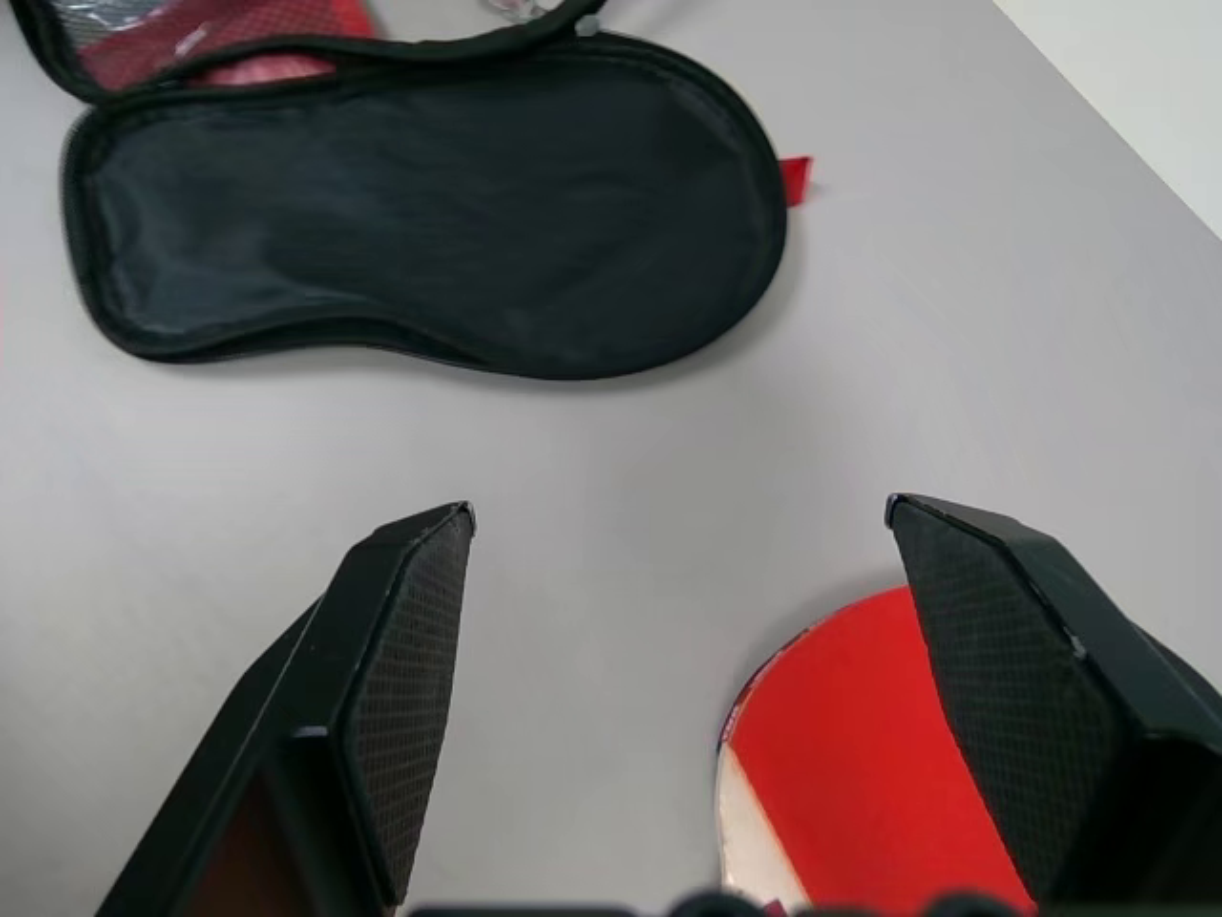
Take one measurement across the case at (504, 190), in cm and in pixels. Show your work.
Real span ~ 27.4 cm
Edges: (63, 190), (783, 190)
Span in pixels = 783 - 63 = 720 px
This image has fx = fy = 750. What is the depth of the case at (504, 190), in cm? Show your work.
Distance = focal length * real span / span in pixels = 750 * 27.4 / 720 = 28.5 cm
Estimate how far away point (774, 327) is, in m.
0.298
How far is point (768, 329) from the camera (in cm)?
29.7
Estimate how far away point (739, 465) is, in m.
0.274
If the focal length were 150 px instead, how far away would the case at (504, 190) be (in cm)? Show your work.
Distance = focal length * real span / span in pixels = 150 * 27.4 / 720 = 5.7 cm
